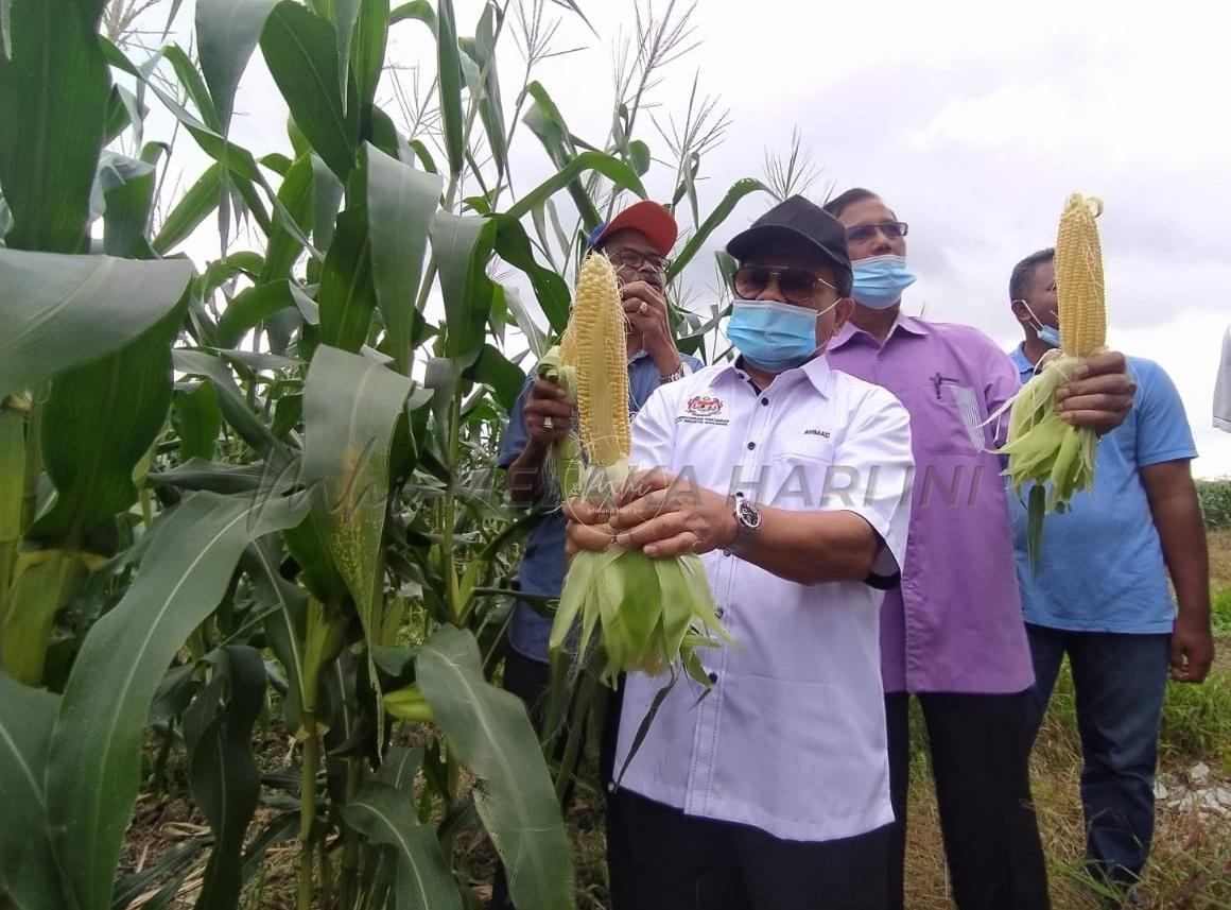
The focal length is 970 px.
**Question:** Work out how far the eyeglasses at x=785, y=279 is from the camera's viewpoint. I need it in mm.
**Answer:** 1576

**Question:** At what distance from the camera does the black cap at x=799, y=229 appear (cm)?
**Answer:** 155.0

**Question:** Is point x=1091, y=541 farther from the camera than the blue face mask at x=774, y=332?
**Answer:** yes

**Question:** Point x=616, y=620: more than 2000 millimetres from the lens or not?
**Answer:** no

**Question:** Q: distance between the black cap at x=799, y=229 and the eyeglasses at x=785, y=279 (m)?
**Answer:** 0.082

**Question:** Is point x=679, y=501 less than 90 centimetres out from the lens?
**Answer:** no

